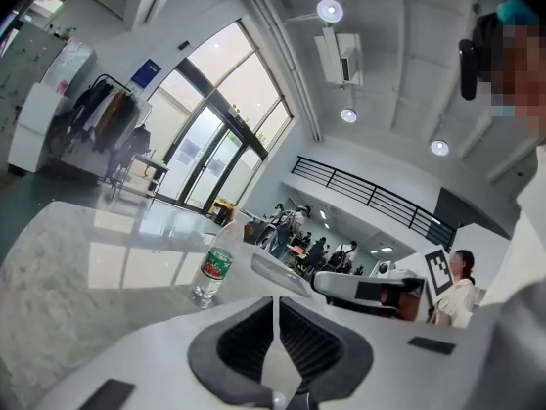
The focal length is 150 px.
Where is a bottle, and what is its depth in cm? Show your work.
Pixel: (223, 252)
Opposite edges: (208, 252), (231, 264)
Size in pixels = sqrt((231 - 208)^2 + (264 - 252)^2) = 26 px
True size: about 5.7 cm
Distance = focal length * true size / size in pixels = 150 * 5.7 / 26 = 32.9 cm
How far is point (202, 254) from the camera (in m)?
0.521
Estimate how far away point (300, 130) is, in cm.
492.2
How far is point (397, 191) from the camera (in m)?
3.811
